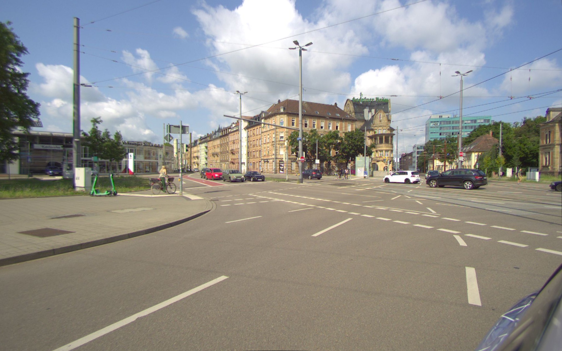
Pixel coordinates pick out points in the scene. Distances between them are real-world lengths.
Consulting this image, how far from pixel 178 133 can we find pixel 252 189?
23.6 feet

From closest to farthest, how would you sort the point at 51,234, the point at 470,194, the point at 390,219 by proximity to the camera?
the point at 51,234 → the point at 390,219 → the point at 470,194

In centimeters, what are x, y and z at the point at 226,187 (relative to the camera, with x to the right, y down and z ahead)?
(-431, 126, 2470)

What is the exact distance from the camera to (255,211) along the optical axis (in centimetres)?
1066

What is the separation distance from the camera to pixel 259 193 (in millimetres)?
19330

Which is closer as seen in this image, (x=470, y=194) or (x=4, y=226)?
(x=4, y=226)

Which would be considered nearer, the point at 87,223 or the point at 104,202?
the point at 87,223

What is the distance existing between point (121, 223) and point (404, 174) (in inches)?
1219

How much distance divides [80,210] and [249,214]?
21.2ft

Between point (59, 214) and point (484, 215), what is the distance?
1436 centimetres

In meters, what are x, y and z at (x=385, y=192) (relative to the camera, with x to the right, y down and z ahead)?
(7.22, 1.29, 19.39)

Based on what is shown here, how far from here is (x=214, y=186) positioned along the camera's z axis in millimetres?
25672

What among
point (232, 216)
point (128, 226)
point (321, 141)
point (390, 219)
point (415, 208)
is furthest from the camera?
point (321, 141)

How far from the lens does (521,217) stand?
30.8 feet

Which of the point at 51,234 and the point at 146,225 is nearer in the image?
the point at 51,234

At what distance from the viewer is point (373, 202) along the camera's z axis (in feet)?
43.7

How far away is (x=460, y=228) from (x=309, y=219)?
12.9 ft

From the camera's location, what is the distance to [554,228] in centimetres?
761

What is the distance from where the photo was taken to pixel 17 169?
51397mm

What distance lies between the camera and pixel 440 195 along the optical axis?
1696 cm

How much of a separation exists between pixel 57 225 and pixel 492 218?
12.6 metres

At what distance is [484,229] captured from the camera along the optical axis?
7227 millimetres

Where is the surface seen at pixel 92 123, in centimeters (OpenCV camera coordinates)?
(-1564, -394, 2457)
